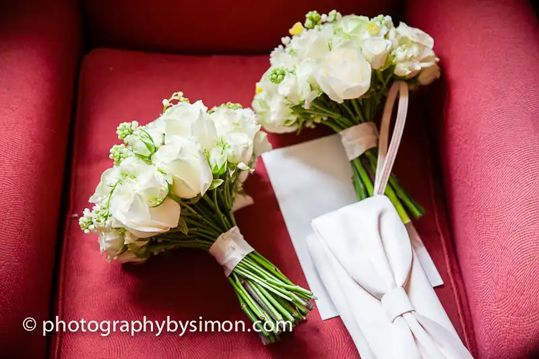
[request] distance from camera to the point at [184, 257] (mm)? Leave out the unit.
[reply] 878
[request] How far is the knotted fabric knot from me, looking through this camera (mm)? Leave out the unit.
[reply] 794
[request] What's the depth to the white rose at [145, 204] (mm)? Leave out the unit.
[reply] 726
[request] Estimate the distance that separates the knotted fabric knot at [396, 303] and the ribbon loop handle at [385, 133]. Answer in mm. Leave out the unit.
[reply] 219
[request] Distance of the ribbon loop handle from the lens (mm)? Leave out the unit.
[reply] 903
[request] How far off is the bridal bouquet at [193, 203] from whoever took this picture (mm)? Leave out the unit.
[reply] 790
